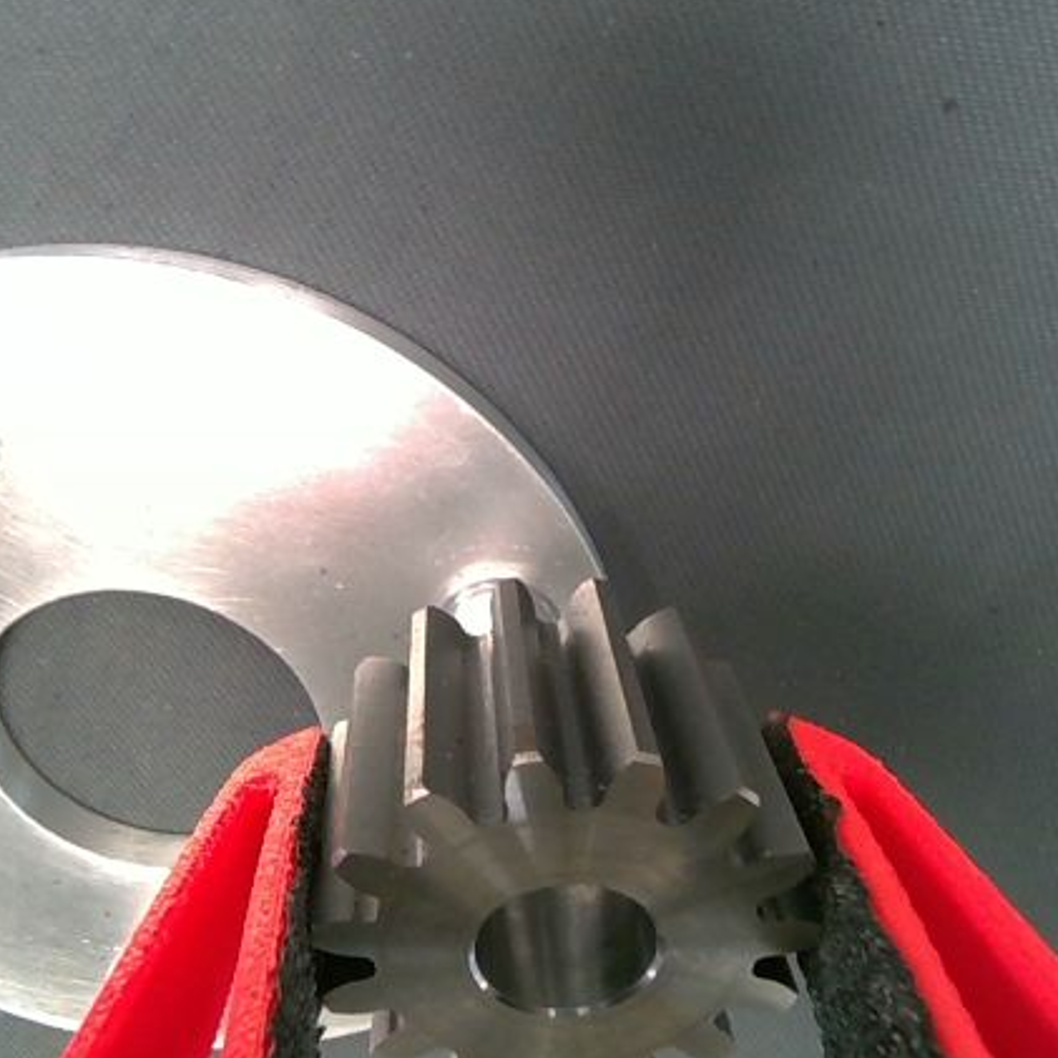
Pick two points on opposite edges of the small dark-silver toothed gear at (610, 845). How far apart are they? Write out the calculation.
Actual size ≈ 3.7 cm
Edge pixels: (330, 837), (807, 851)
Size in pixels = √((807 − 330)² + (851 − 837)²) = 477 px
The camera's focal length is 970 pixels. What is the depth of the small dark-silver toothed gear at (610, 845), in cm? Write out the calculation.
Depth = focal length × actual size ÷ size in pixels = 970 × 3.7 ÷ 477 = 7.5 cm
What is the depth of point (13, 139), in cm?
10.6
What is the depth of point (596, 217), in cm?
10.9
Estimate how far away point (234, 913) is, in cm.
7.7
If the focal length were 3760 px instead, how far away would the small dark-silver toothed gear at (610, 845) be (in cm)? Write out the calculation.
Depth = focal length × actual size ÷ size in pixels = 3760 × 3.7 ÷ 477 = 29.2 cm
